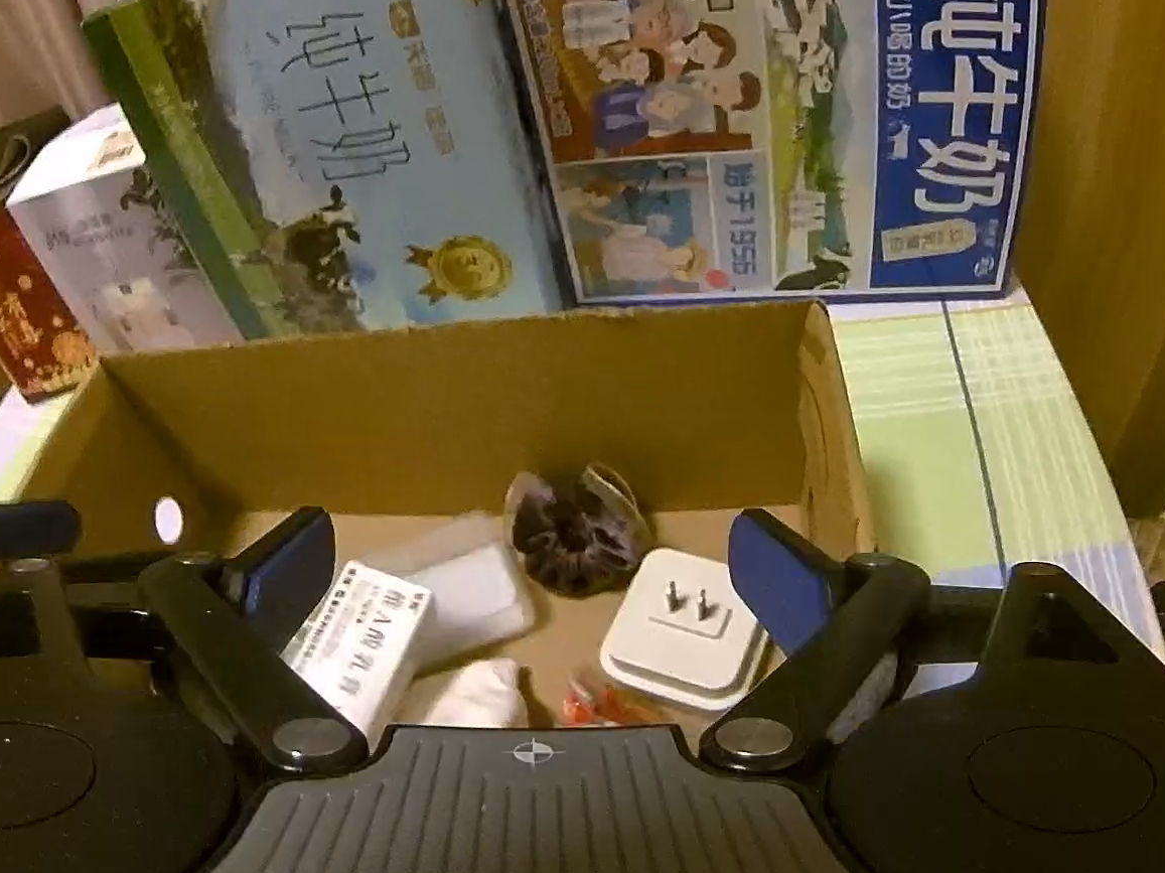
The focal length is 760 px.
Scanning this photo from bottom to top, which do you reach first, the dark scrunchie or the red wrapper?
A) the dark scrunchie
B) the red wrapper
-> B)
If you convert top-origin pixel y to y-up coordinates using y' = height - y, which has the larger y', the red wrapper or the dark scrunchie?
A) the dark scrunchie
B) the red wrapper
-> A)
